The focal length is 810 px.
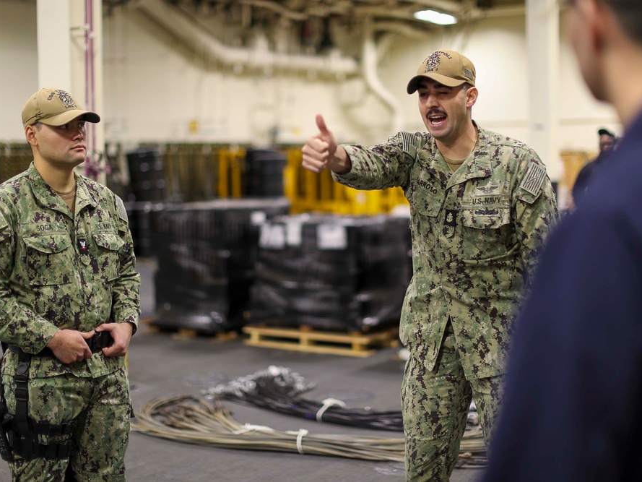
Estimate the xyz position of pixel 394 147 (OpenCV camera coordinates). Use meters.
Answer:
(0.33, -0.42, 3.63)

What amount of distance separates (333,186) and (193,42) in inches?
184

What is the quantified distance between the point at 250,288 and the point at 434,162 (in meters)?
6.34

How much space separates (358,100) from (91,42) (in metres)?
16.6

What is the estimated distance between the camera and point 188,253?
951cm

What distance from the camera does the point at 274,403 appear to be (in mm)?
6638

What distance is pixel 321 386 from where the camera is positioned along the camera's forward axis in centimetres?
732

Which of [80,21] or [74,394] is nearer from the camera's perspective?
[74,394]

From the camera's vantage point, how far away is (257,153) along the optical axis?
16.9 metres

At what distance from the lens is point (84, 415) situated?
3360 millimetres

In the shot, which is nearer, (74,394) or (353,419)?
(74,394)

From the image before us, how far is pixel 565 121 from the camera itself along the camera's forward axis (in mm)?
20517

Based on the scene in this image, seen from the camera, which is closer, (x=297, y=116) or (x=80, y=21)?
(x=80, y=21)

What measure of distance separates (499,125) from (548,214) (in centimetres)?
1800

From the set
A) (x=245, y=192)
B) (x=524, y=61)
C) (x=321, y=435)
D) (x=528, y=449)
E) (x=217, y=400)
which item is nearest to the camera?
(x=528, y=449)

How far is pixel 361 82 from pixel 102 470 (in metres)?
19.8

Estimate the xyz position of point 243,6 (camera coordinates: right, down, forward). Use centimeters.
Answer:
(-183, -555, 1927)

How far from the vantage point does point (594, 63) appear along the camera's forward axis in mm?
1028

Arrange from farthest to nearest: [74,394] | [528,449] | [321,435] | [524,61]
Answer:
[524,61]
[321,435]
[74,394]
[528,449]

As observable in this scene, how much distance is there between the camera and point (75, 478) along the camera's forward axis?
3416mm

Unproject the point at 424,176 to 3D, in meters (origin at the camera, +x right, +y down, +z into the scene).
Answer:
(0.46, -0.28, 3.58)

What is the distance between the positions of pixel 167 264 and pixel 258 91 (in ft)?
36.3

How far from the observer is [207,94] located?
738 inches
